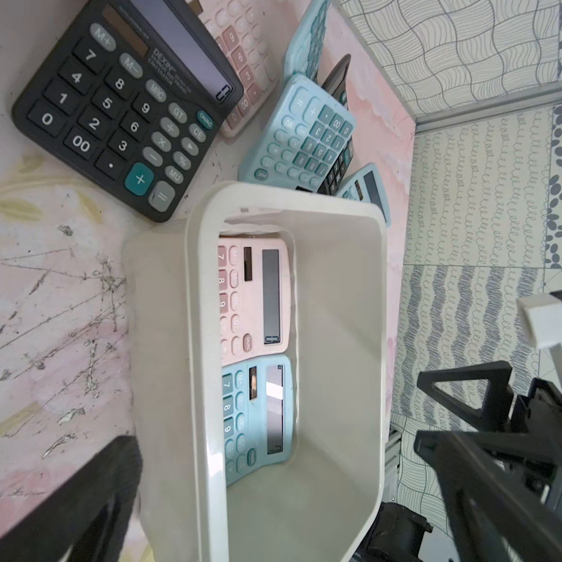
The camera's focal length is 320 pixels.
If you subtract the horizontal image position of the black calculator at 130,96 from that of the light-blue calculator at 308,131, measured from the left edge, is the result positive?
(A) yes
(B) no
A
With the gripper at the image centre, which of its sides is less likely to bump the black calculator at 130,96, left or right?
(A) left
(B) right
B
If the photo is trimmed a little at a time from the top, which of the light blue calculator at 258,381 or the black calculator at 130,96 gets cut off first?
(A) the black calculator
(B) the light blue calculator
A
